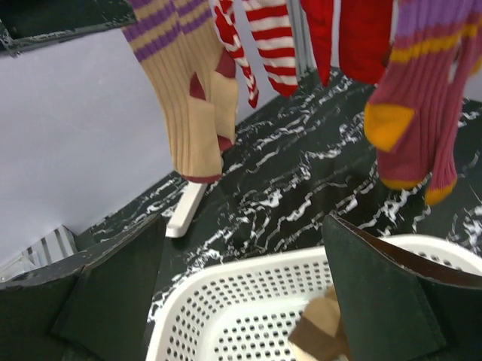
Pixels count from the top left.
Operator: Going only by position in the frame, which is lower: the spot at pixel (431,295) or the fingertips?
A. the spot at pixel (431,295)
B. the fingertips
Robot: A
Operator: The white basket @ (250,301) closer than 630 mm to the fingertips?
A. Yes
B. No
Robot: A
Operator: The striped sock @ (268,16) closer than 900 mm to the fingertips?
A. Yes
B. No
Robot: A
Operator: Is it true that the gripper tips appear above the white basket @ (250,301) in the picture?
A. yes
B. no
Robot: A
